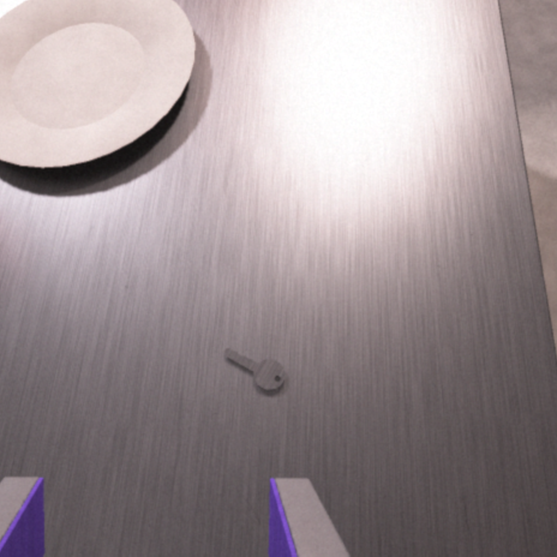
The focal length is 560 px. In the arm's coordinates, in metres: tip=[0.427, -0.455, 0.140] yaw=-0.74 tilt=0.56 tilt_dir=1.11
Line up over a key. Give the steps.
Key: pixel (261, 370)
Where the gripper would land: (235, 528)
Error right in the image: about 0.019 m
Error up in the image: about 0.095 m
Image right, in the arm's axes = (cos(yaw), sin(yaw)) = (cos(-0.74), sin(-0.74)) = (0.738, -0.674)
Image up, in the arm's axes = (-sin(yaw), cos(yaw)) = (0.674, 0.738)
Move = error right * image right + error up * image up = 0.019 * (0.738, -0.674) + 0.095 * (0.674, 0.738) = (0.078, 0.057) m
New position = tip + move = (0.427, -0.455) + (0.078, 0.057) = (0.505, -0.398) m
Distance to move = sqrt(0.078^2 + 0.057^2) = 0.097 m
Lined up before moving (within 0.02 m)? 0.097 >= 0.02, so no
